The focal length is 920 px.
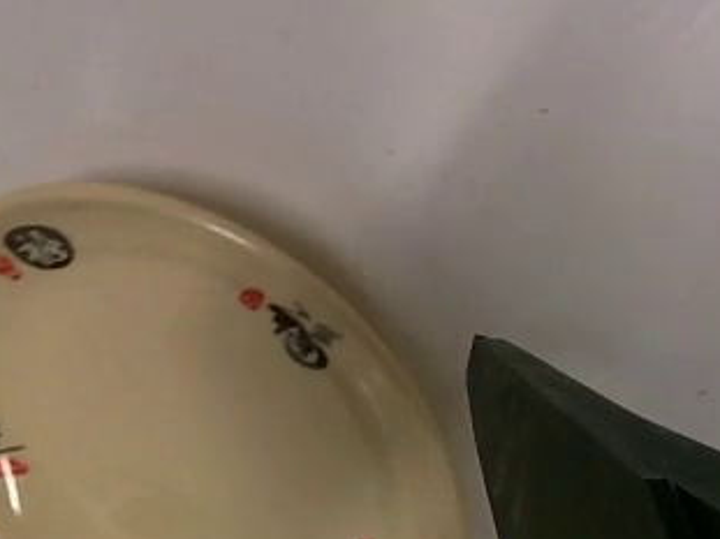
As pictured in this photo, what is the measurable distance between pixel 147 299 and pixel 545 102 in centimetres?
10.1

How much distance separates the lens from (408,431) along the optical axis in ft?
0.639

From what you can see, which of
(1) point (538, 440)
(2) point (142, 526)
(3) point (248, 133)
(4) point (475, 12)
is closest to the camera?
(1) point (538, 440)

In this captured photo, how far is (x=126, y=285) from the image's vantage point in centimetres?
21.0

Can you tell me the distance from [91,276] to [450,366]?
0.281ft

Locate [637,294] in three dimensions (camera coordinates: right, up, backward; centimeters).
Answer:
(4.9, -0.4, -17.3)

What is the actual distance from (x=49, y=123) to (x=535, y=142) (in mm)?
108

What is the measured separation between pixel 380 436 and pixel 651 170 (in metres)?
0.080

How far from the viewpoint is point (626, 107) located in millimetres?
158

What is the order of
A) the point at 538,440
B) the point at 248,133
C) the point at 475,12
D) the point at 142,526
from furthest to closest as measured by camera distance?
the point at 142,526 → the point at 248,133 → the point at 475,12 → the point at 538,440

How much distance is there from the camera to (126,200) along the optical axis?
0.185 metres

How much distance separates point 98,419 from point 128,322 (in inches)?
1.40

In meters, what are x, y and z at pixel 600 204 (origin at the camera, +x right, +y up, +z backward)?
(0.042, 0.012, -0.167)

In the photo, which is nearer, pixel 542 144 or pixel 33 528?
pixel 542 144

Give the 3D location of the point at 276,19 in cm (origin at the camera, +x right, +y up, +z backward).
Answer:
(-1.6, 4.7, -17.2)

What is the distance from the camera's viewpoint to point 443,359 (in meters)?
0.194

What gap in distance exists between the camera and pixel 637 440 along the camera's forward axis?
0.103 meters

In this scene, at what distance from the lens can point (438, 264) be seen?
0.184 m

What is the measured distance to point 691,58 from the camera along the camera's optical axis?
152mm

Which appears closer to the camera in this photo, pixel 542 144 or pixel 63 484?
pixel 542 144

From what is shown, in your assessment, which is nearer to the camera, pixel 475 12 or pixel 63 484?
pixel 475 12

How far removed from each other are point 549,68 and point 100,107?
9.5 centimetres

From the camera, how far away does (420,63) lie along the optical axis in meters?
0.167
